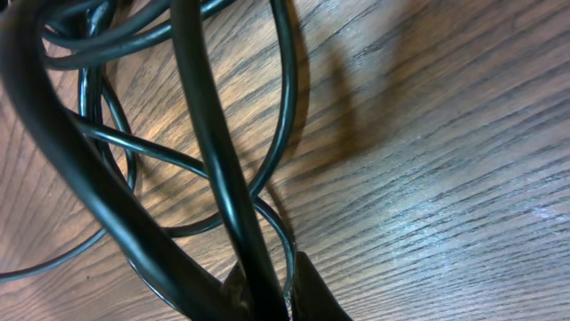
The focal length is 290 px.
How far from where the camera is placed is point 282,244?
0.127 metres

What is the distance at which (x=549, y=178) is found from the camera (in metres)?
0.084

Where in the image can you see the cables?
(209, 134)

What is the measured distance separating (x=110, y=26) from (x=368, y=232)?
0.414 feet

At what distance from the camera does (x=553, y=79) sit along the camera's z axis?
0.242 ft

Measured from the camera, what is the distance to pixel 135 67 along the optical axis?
113mm

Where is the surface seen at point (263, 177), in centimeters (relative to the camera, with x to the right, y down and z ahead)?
(-0.7, 0.7, 11.1)

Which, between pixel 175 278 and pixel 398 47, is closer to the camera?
pixel 175 278

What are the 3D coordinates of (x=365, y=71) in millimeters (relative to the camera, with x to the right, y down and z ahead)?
(25, -26, 87)

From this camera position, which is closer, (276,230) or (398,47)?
(398,47)

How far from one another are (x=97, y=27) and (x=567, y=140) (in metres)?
0.153

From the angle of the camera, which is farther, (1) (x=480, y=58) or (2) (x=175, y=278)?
(1) (x=480, y=58)

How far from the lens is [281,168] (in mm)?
113

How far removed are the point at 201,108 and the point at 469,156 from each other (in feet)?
0.265

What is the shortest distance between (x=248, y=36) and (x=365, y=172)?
6.1 centimetres

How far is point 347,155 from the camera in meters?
0.102

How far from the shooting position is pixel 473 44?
76 millimetres

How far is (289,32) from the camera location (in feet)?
0.287
